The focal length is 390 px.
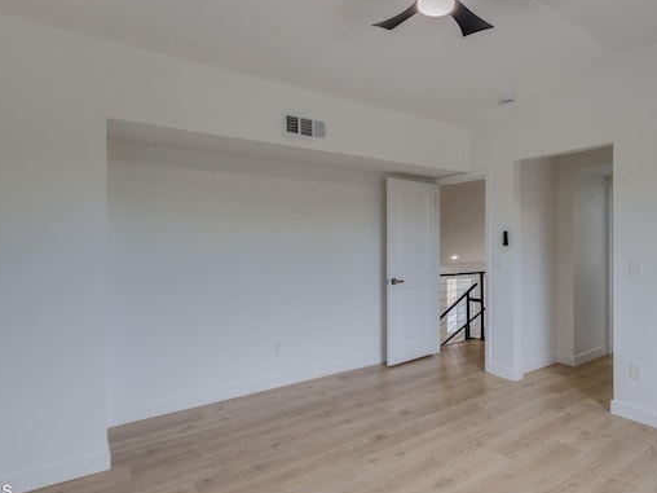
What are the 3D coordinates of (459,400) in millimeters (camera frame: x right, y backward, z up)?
(1122, -3332, -1311)

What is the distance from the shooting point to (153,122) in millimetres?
2469

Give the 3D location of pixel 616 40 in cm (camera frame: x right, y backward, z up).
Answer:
(202, -269, 145)

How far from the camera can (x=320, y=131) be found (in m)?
3.10

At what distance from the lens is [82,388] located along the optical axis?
2295 mm

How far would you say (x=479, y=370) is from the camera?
4073mm

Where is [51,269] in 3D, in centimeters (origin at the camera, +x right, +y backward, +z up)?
(-155, -220, -13)

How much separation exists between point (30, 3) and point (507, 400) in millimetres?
4211

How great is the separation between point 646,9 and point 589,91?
0.84 m

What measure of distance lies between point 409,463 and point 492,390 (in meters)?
1.51

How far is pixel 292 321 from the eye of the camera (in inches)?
147

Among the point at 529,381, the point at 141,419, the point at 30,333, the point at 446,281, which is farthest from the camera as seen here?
the point at 446,281

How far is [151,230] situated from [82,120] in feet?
3.20

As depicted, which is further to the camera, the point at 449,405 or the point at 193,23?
the point at 449,405

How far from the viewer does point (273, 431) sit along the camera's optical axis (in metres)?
2.84

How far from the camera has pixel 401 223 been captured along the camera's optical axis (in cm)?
427

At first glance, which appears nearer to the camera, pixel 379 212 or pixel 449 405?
pixel 449 405

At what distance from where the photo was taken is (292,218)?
370 centimetres

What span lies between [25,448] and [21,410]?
0.69 feet

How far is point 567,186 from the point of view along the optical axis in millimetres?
4174

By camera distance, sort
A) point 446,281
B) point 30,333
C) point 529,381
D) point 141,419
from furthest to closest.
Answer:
1. point 446,281
2. point 529,381
3. point 141,419
4. point 30,333

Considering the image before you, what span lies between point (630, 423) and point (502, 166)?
7.73ft

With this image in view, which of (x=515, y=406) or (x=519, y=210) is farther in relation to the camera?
(x=519, y=210)
